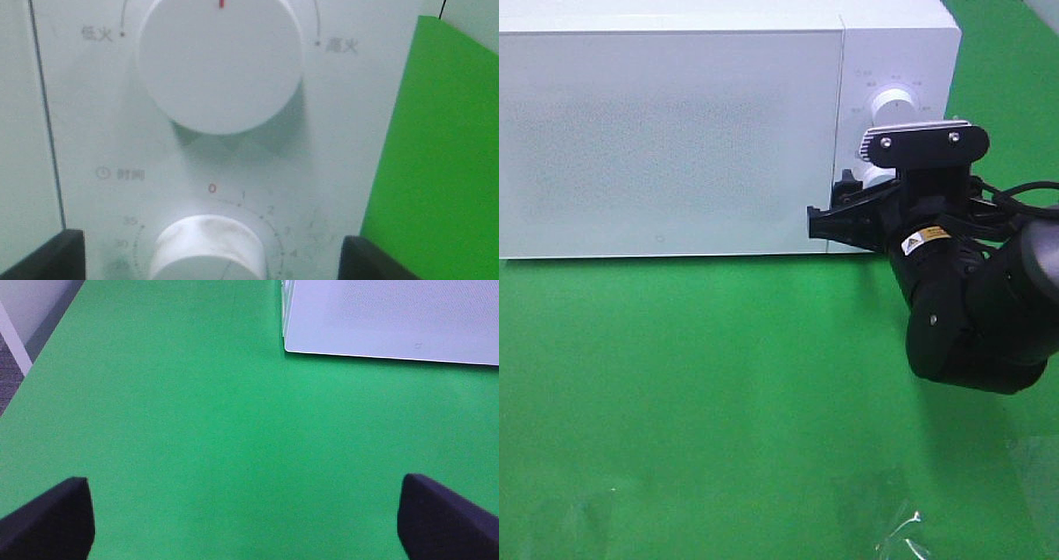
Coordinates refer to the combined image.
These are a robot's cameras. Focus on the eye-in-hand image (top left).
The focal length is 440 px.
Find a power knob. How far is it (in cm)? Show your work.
Pixel: (219, 46)
Opposite edges: (155, 100), (286, 9)
Apparent size = √((286 − 155)² + (100 − 9)²) = 160 px
Real size ≈ 3.4 cm
Depth = focal length × real size / apparent size = 440 × 3.4 / 160 = 9.3 cm
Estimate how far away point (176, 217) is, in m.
0.135
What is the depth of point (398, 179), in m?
0.383
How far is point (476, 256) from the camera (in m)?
0.306
